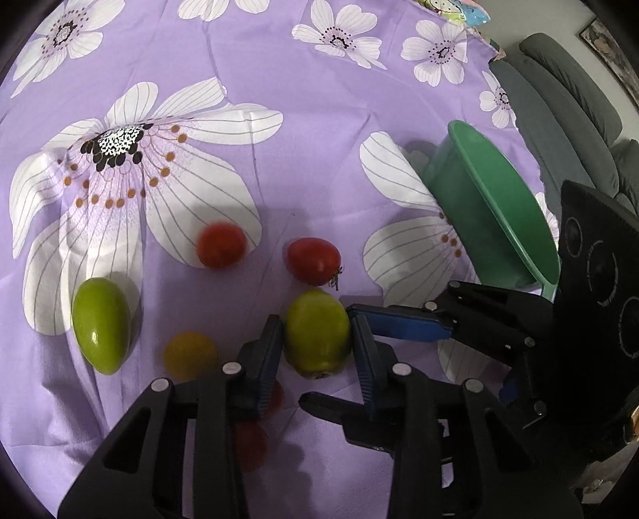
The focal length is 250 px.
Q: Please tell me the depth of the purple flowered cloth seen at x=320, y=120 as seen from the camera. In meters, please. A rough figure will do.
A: 0.17m
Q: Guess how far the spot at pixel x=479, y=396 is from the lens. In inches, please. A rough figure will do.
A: 2in
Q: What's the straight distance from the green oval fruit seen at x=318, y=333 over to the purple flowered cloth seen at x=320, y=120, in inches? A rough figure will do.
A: 6in
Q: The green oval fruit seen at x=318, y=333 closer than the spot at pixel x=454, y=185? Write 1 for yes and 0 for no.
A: 1
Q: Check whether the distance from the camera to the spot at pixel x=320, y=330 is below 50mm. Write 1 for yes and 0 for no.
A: 0
